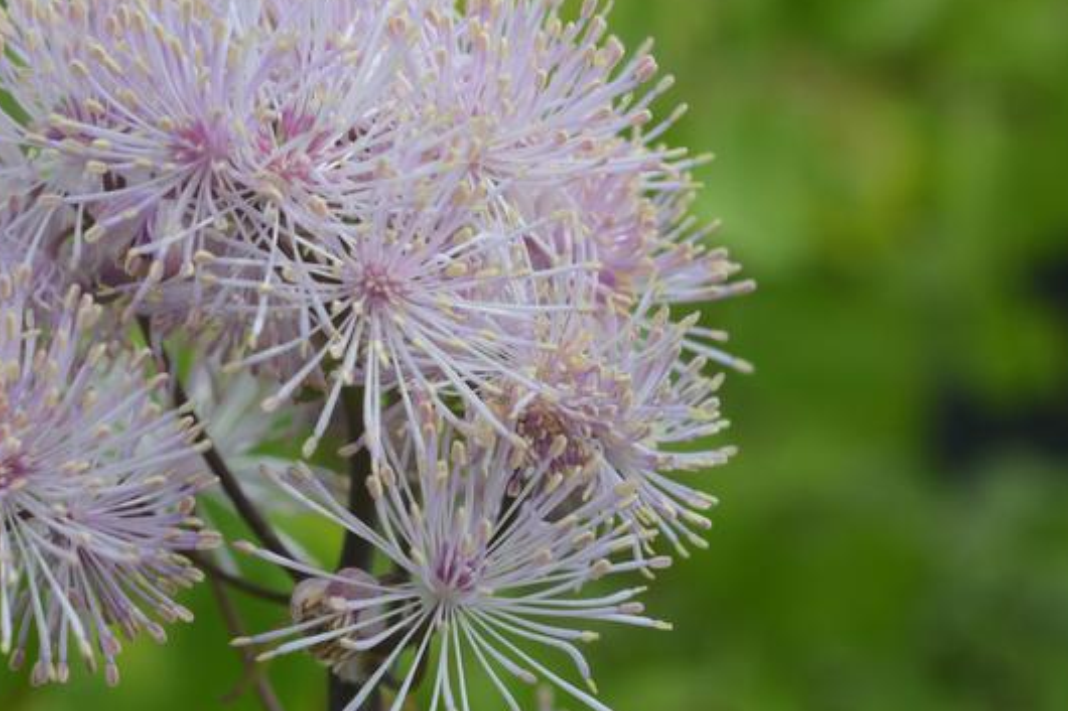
Where along the depth axis is the fuzzy flower puff at (377,262), counting from the camera? Use a full sentence.

Looking through the camera, the fuzzy flower puff at (377,262) is about 287mm away.

Based on this photo, what's the distance between the unopened bud at (339,617) and the fuzzy flower puff at (377,262)? Use a full sentence.

The distance of the unopened bud at (339,617) from the fuzzy flower puff at (377,262) is about 31mm.

